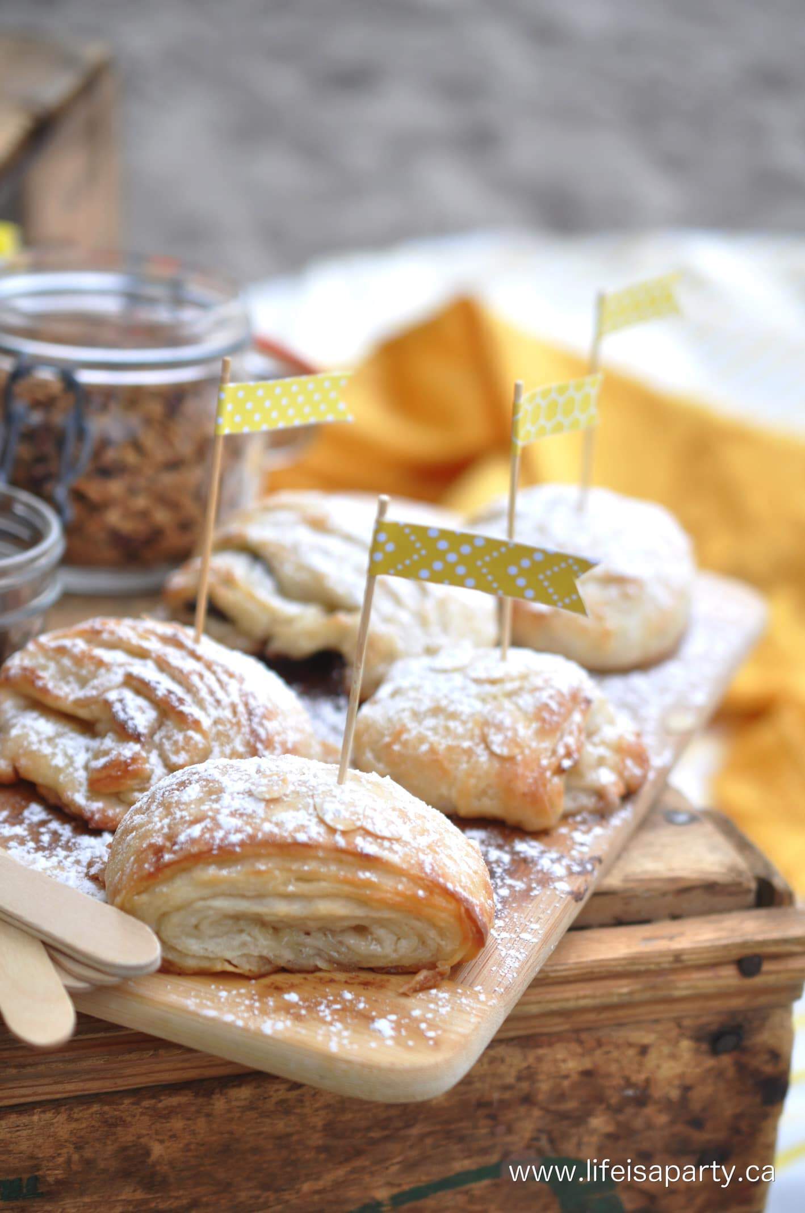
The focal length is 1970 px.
### i need the depth for the yellow patterned flag located at column 478, row 564
A rough figure will do. Use a full sentence.
The camera's distance to the yellow patterned flag located at column 478, row 564 comes out to 0.41 m.

### what is distance of the wooden toothpick located at column 360, row 656 to the camera
A rough figure will do. Use a full sentence.
Relative to the camera, the wooden toothpick located at column 360, row 656 sits at a depth of 0.42 m.

### What's the physical length of the yellow patterned flag located at column 478, row 564? A rough figure will do. Use a full sentence.
In the real world, the longest dimension of the yellow patterned flag located at column 478, row 564 is about 0.04 m.

